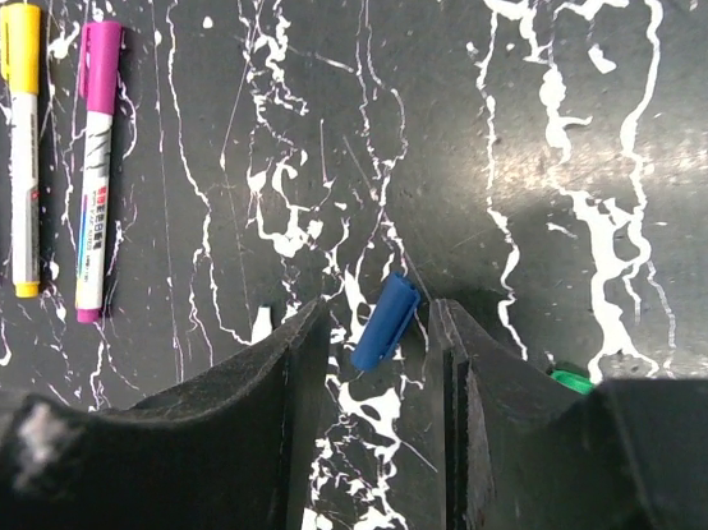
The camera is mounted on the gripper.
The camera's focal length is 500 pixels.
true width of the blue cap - 0.015 m.
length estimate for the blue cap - 0.042 m.
